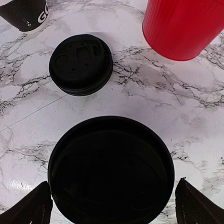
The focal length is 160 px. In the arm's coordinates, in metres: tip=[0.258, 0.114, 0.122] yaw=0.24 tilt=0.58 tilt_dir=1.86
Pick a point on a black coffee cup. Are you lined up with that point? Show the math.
Black coffee cup: at (111, 171)
Where the gripper would land: (113, 192)
Error right in the picture ≈ -0.001 m
Error up in the picture ≈ 0.017 m
Picture right, in the arm's axes = (cos(yaw), sin(yaw)) = (cos(0.24), sin(0.24)) = (0.971, 0.238)
Picture up, in the arm's axes = (-sin(yaw), cos(yaw)) = (-0.238, 0.971)
Move = error right × picture right + error up × picture up = -0.001 × (0.971, 0.238) + 0.017 × (-0.238, 0.971) = (-0.005, 0.016) m
Target = tip + move = (0.258, 0.114) + (-0.005, 0.016) = (0.253, 0.130) m
Distance to move = √((-0.005)² + 0.016²) = 0.017 m
Lined up (within 0.02 m)? 0.017 < 0.02, so yes
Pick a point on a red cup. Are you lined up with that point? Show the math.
Red cup: at (190, 25)
Where the gripper would land: (113, 192)
Error right in the picture ≈ 0.080 m
Error up in the picture ≈ 0.141 m
Picture right, in the arm's axes = (cos(yaw), sin(yaw)) = (cos(0.24), sin(0.24)) = (0.971, 0.238)
Picture up, in the arm's axes = (-sin(yaw), cos(yaw)) = (-0.238, 0.971)
Move = error right × picture right + error up × picture up = 0.080 × (0.971, 0.238) + 0.141 × (-0.238, 0.971) = (0.044, 0.156) m
Target = tip + move = (0.258, 0.114) + (0.044, 0.156) = (0.302, 0.270) m
Distance to move = √(0.044² + 0.156²) = 0.162 m
Lined up (within 0.02 m)? 0.162 ≥ 0.02, so no
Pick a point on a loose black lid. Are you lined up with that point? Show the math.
Loose black lid: at (80, 64)
Where the gripper would land: (113, 192)
Error right in the picture ≈ -0.041 m
Error up in the picture ≈ 0.121 m
Picture right, in the arm's axes = (cos(yaw), sin(yaw)) = (cos(0.24), sin(0.24)) = (0.971, 0.238)
Picture up, in the arm's axes = (-sin(yaw), cos(yaw)) = (-0.238, 0.971)
Move = error right × picture right + error up × picture up = -0.041 × (0.971, 0.238) + 0.121 × (-0.238, 0.971) = (-0.069, 0.108) m
Target = tip + move = (0.258, 0.114) + (-0.069, 0.108) = (0.189, 0.222) m
Distance to move = √((-0.069)² + 0.108²) = 0.128 m
Lined up (within 0.02 m)? 0.128 ≥ 0.02, so no
